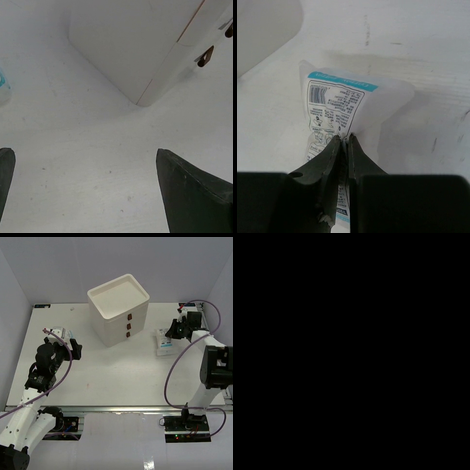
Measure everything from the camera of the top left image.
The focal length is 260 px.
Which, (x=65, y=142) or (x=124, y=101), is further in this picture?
(x=124, y=101)

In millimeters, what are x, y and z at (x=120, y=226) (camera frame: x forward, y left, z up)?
(347, -5, -148)

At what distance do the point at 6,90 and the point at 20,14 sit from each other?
171 mm

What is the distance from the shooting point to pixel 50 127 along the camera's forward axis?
38.4 cm

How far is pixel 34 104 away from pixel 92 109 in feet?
0.30

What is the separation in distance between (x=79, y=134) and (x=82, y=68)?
0.12 m

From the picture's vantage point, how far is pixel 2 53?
41.9 cm

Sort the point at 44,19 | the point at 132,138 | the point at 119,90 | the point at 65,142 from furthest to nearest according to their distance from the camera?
the point at 44,19 > the point at 119,90 > the point at 132,138 > the point at 65,142

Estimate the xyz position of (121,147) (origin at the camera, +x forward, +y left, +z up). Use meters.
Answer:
(0.396, -0.007, -0.047)

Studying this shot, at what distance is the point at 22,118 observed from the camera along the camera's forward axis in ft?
1.25

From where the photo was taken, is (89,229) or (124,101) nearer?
(89,229)

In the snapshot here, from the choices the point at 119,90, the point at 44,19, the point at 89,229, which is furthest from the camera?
the point at 44,19

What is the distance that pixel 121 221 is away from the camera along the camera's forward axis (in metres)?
0.35

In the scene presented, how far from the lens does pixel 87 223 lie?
13.33 inches

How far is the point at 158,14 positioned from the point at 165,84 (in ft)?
0.38

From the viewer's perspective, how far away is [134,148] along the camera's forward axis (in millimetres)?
400

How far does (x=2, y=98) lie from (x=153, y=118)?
237 millimetres

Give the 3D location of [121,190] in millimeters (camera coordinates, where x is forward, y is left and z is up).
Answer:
(368, -7, -105)

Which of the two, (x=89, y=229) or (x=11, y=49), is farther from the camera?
(x=11, y=49)

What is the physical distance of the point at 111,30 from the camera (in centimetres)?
36.0

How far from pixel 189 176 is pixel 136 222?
0.28 meters

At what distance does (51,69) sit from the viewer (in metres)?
0.43

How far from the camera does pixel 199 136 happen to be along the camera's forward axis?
1.431ft
